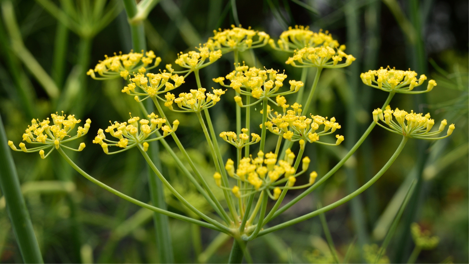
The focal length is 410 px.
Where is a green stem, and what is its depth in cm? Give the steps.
Position in the image: (134, 200)
Endpoints: (58, 152), (226, 231)
Span in pixels = sqrt((226 - 58)**2 + (231 - 152)**2) = 186 px
Actual span ~ 3.3 cm
Depth = focal length * actual span / span in pixels = 410 * 3.3 / 186 = 7.3 cm
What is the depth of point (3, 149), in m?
0.075
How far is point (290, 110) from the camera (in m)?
0.077
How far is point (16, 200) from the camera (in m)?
0.077
